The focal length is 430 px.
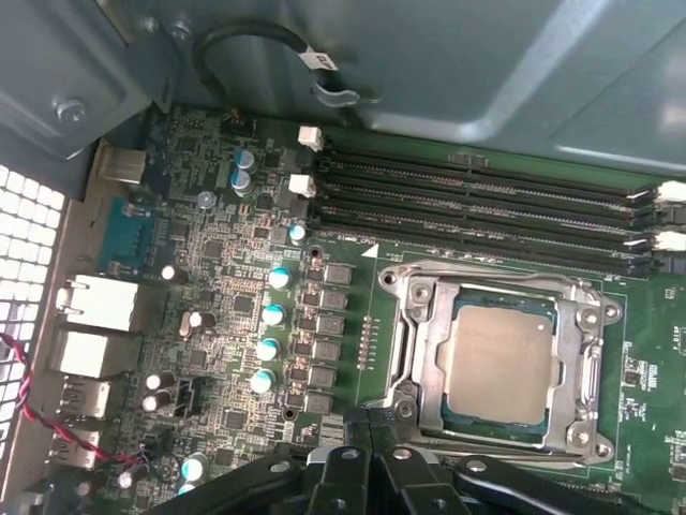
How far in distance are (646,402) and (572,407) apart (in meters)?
0.036

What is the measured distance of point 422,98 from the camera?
0.168 metres

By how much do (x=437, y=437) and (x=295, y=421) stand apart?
0.058 metres

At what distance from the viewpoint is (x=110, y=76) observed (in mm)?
121

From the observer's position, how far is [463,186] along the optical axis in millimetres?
185

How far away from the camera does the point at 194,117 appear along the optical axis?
190mm

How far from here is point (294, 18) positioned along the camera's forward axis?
132 mm

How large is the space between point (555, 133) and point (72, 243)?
0.190 m

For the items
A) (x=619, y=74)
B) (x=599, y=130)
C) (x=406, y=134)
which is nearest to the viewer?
(x=619, y=74)

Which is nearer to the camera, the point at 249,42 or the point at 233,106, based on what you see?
the point at 249,42

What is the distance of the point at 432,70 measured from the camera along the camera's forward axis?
0.489 feet

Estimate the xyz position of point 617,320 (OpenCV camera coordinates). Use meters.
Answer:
(0.117, 0.025, 0.179)

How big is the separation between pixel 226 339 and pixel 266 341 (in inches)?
0.79

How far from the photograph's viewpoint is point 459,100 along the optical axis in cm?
16.6

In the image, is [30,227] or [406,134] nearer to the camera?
[30,227]

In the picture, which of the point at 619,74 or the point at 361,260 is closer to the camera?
the point at 619,74

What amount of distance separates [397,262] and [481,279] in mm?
36

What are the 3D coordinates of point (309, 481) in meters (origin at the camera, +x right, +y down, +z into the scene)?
(-0.008, 0.055, 0.106)

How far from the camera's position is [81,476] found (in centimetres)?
15.8

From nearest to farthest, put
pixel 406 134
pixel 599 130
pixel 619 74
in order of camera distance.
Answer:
pixel 619 74 → pixel 599 130 → pixel 406 134

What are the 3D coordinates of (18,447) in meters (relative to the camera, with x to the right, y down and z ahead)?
(-0.107, 0.061, 0.138)

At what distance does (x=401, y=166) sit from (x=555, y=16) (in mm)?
83

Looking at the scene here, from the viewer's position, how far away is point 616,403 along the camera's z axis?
17.5 centimetres
